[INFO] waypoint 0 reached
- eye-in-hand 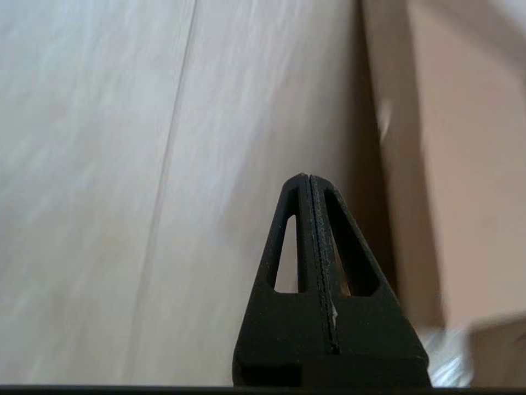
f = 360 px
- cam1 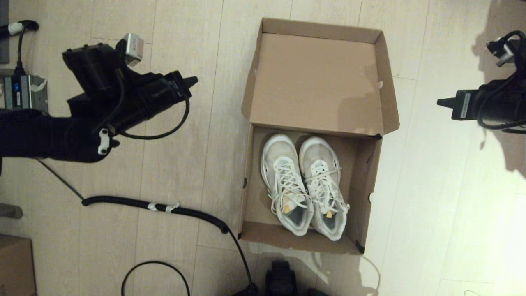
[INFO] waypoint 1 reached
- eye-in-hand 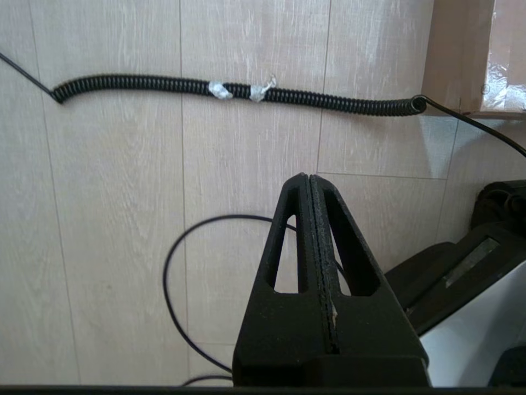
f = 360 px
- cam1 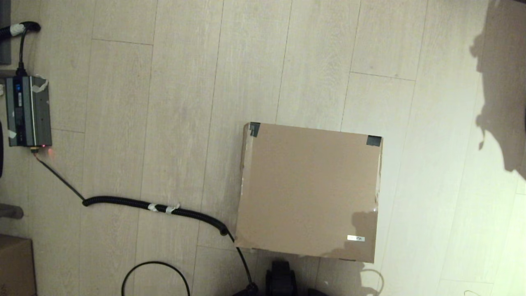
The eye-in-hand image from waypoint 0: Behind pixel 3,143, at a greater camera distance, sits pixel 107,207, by 2.8 centimeters.
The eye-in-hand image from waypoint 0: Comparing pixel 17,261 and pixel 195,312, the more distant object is pixel 195,312.
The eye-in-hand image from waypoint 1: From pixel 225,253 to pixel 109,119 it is 23.6 centimeters.
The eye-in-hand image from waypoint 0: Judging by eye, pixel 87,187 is 16.4 centimeters from the camera.
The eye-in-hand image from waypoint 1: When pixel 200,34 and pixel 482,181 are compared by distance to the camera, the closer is pixel 200,34.
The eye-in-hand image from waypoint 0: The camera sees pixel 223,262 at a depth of 21.7 centimeters.
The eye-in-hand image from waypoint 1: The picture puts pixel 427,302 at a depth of 35.8 centimeters.
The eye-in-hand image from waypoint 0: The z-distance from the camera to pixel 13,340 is 15.8 centimeters.
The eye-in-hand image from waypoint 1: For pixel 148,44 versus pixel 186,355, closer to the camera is pixel 148,44.
